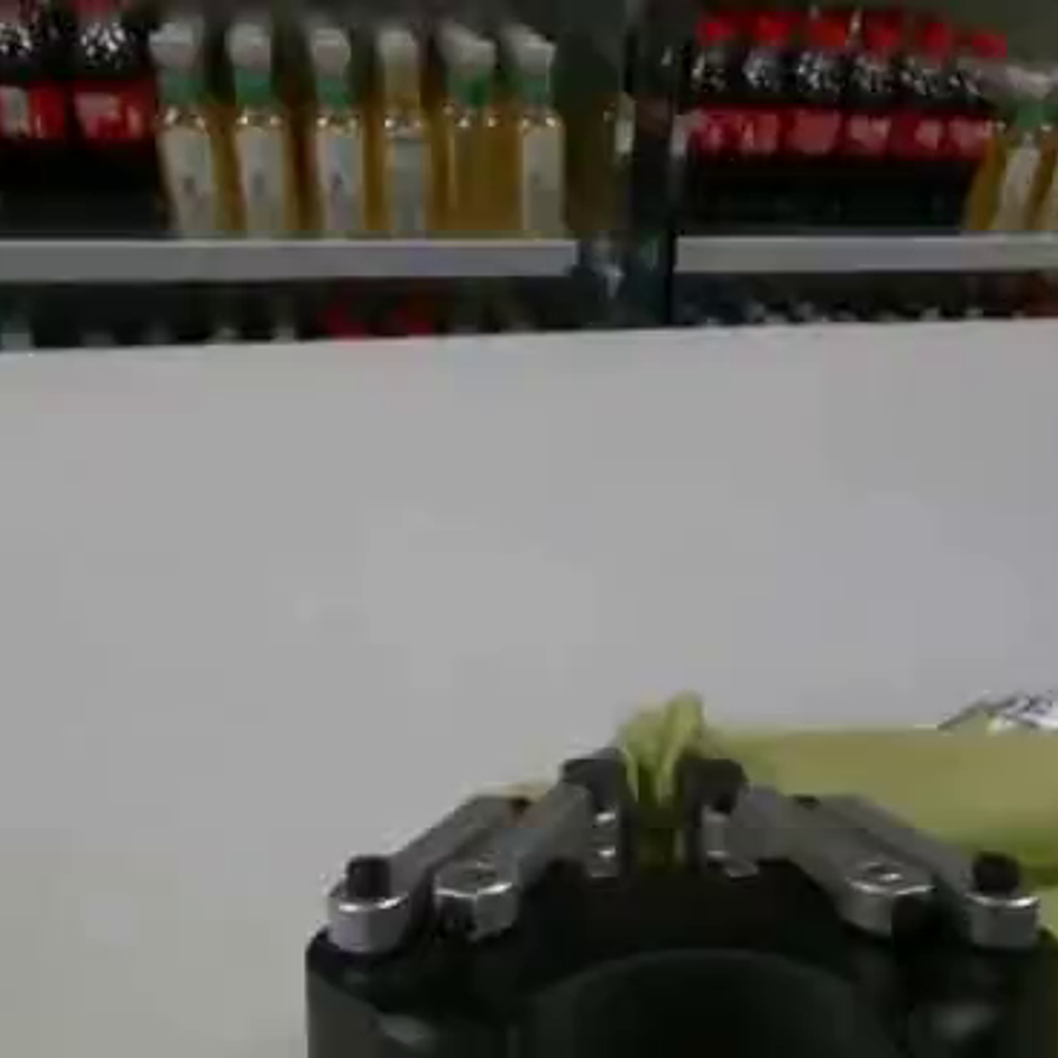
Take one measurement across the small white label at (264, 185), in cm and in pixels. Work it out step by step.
Real size ≈ 10.7 cm
Edges: (258, 129), (270, 237)
Apparent size = √((270 − 258)² + (237 − 129)²) = 109 px
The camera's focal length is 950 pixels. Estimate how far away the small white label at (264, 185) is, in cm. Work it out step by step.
Distance = focal length × real size / apparent size = 950 × 10.7 / 109 = 93.3 cm
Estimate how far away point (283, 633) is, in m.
0.324
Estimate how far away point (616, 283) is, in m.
1.033
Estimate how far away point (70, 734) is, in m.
0.277
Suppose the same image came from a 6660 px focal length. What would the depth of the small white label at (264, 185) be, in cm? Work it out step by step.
Distance = focal length × real size / apparent size = 6660 × 10.7 / 109 = 653.8 cm
